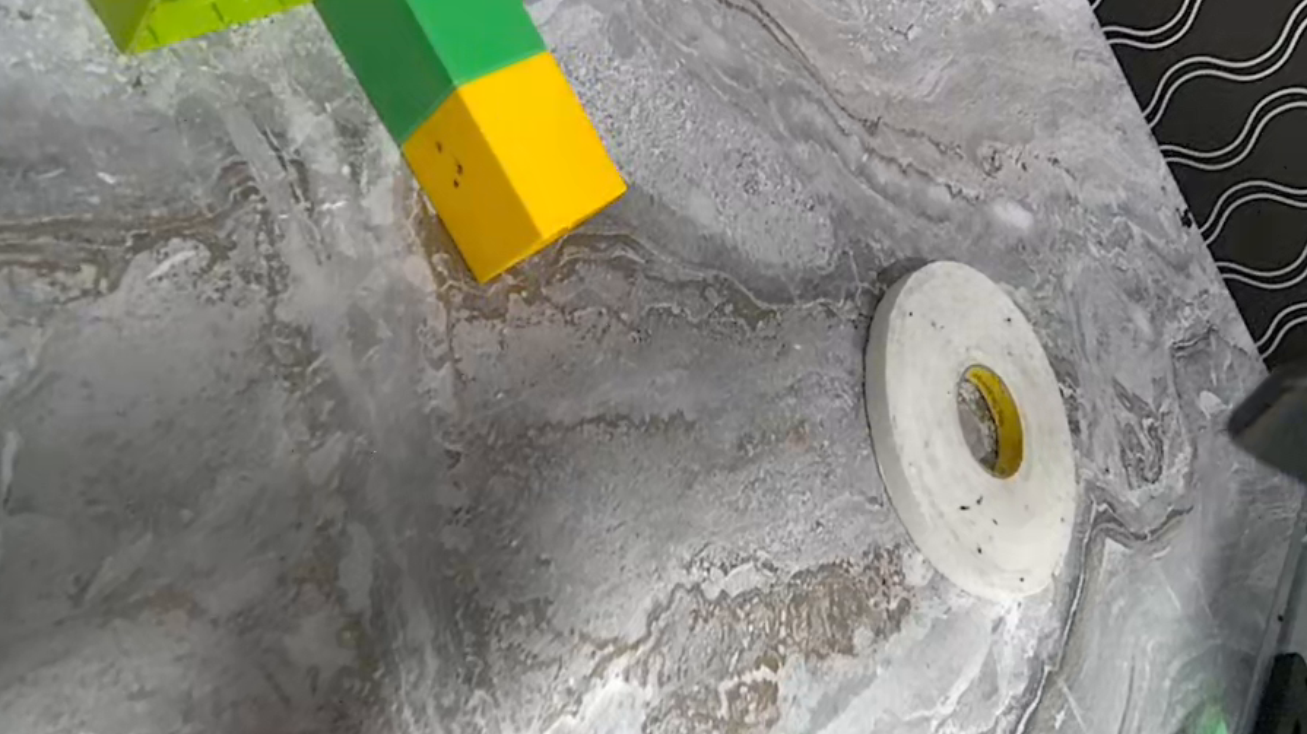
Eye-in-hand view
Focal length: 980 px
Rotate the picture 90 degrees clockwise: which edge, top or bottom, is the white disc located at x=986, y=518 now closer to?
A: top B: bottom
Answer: B: bottom
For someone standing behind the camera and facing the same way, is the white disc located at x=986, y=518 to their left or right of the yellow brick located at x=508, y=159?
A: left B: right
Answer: B: right
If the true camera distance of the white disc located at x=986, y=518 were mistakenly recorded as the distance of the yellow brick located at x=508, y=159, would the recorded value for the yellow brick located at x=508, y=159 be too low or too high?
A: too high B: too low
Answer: A: too high
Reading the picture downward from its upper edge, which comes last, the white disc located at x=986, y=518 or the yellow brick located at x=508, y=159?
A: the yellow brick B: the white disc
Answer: B: the white disc
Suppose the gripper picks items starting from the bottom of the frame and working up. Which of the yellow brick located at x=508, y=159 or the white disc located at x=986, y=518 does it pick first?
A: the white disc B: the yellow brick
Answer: A: the white disc
